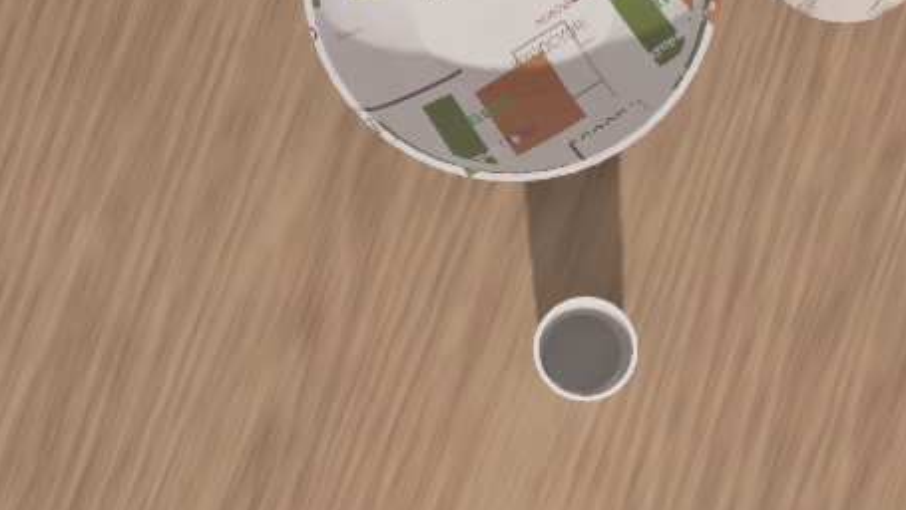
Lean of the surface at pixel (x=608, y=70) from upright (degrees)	59
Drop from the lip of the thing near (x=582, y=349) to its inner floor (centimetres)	5
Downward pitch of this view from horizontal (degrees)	84
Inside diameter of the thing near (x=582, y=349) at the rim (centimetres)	3
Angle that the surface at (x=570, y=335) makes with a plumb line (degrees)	90
